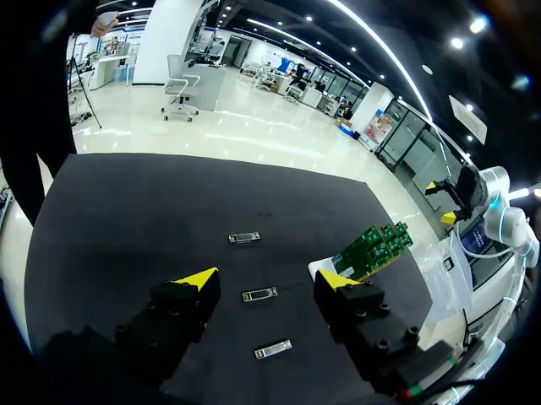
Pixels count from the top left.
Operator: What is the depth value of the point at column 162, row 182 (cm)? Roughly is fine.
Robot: 32
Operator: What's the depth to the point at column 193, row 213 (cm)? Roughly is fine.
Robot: 31
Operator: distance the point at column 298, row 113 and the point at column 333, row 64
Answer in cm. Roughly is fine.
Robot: 275
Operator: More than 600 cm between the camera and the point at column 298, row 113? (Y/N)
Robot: N.
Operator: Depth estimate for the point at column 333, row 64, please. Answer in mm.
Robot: 4486
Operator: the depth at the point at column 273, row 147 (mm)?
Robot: 2408
